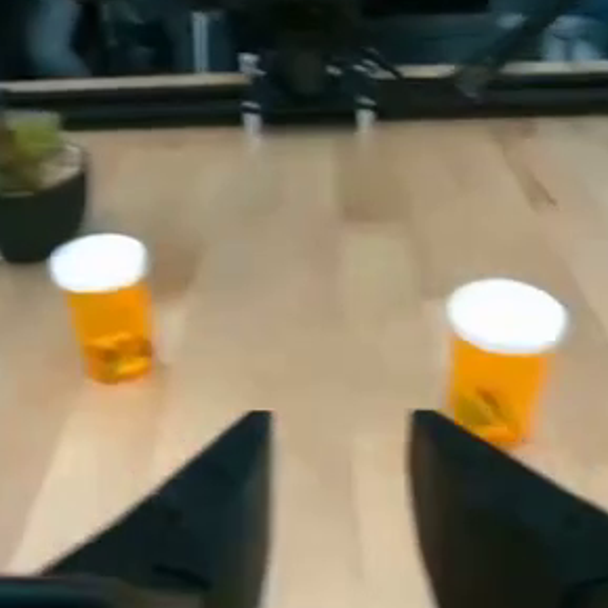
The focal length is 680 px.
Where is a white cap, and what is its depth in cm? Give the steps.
Position in the image: (508, 316)
Endpoints: (446, 309), (567, 324)
Apparent span = sqrt((567 - 446)^2 + (324 - 309)^2) = 122 px
Actual span ≈ 4.7 cm
Distance from the camera = focal length * actual span / apparent span = 680 * 4.7 / 122 = 26.2 cm
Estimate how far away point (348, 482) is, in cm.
29.4
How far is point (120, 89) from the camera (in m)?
0.71
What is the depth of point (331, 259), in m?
0.45
